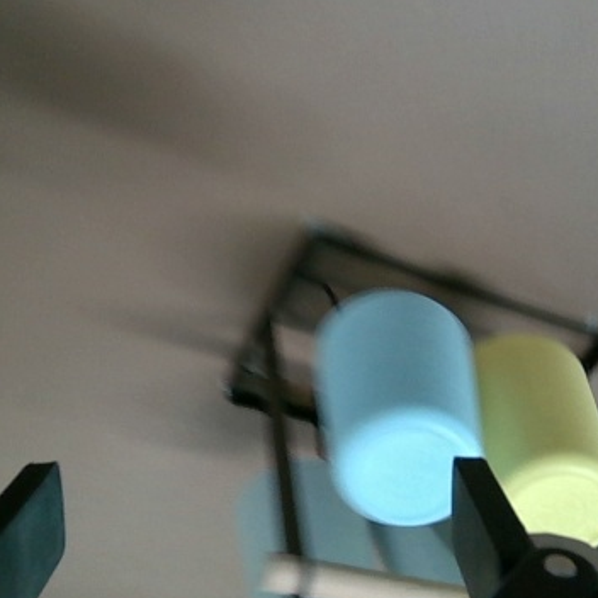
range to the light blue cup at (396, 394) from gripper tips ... 102 millimeters.
